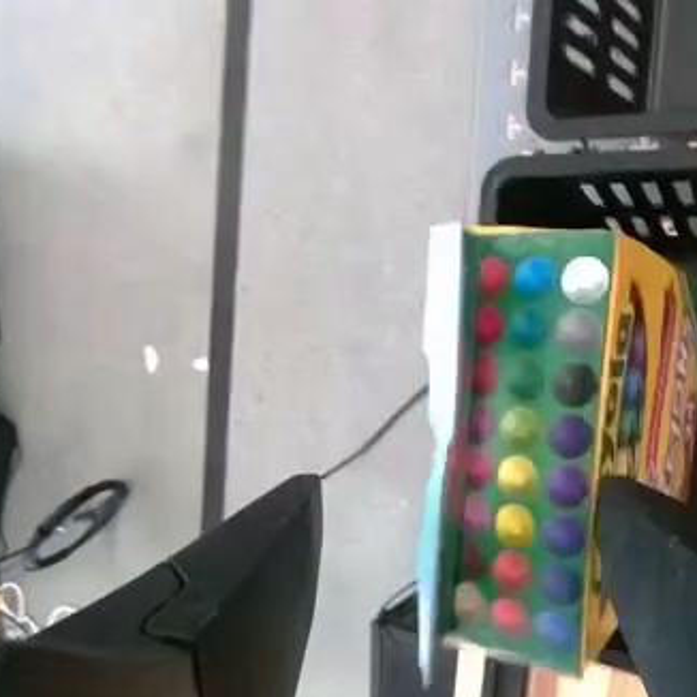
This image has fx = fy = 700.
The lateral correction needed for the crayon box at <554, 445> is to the right.
